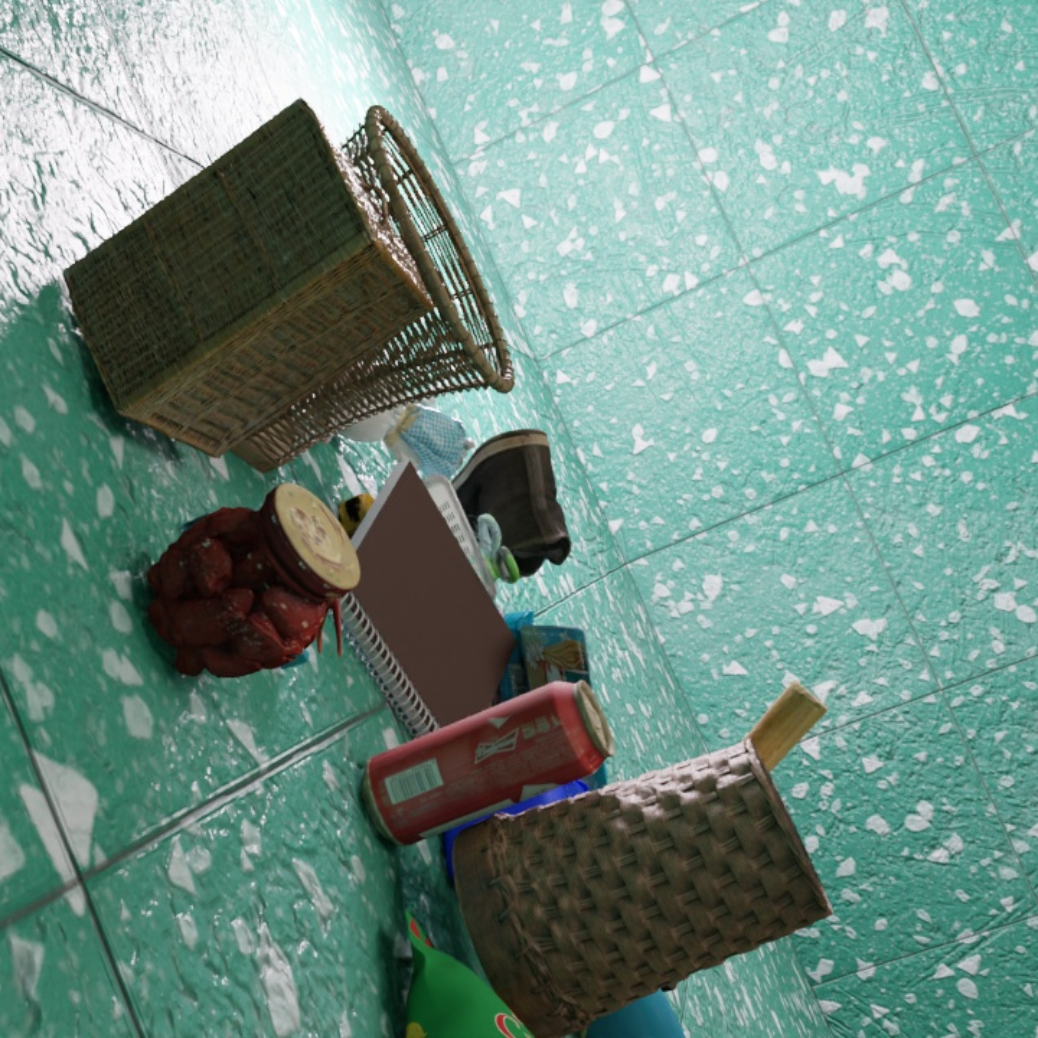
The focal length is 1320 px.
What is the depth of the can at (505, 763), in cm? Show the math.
Edges: (368, 809), (604, 714)
True span: about 17.5 cm
Apparent span = sqrt((604 - 368)^2 + (809 - 714)^2) = 254 px
Depth = focal length * true span / apparent span = 1320 * 17.5 / 254 = 90.9 cm
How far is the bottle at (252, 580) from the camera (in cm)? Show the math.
Edges: (145, 579), (359, 579)
True span: about 12.0 cm
Apparent span = 359 - 145 = 214 px
Depth = focal length * true span / apparent span = 1320 * 12.0 / 214 = 74.0 cm
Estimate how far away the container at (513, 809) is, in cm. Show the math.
Edges: (446, 875), (584, 780)
True span: about 13.0 cm
Apparent span = sqrt((584 - 446)^2 + (875 - 780)^2) = 168 px
Depth = focal length * true span / apparent span = 1320 * 13.0 / 168 = 102.1 cm
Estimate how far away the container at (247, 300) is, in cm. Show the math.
Edges: (104, 389), (363, 206)
True span: about 19.5 cm
Apparent span = sqrt((363 - 104)^2 + (389 - 206)^2) = 317 px
Depth = focal length * true span / apparent span = 1320 * 19.5 / 317 = 81.2 cm
